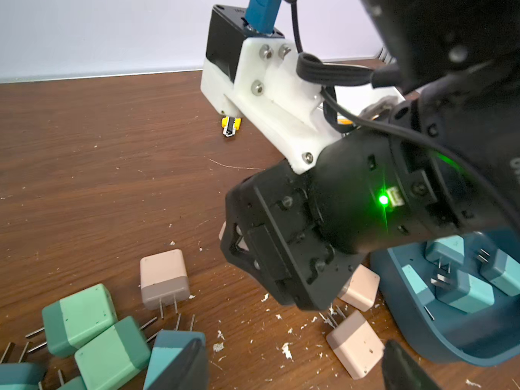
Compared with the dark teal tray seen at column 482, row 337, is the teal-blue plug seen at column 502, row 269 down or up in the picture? up
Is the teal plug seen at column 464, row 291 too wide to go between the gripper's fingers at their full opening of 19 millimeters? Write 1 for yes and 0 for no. 1
